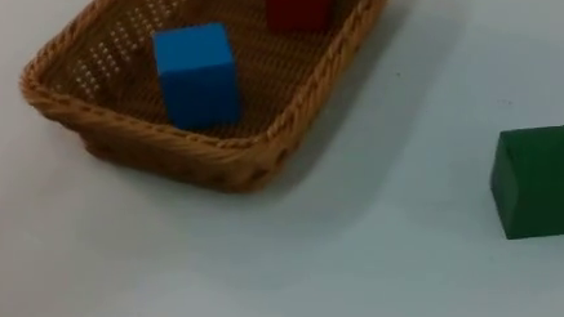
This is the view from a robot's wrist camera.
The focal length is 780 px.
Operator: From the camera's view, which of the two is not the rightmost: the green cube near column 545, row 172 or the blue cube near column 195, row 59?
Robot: the blue cube
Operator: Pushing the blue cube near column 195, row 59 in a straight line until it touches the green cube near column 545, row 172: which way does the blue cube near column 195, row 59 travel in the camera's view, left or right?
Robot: right
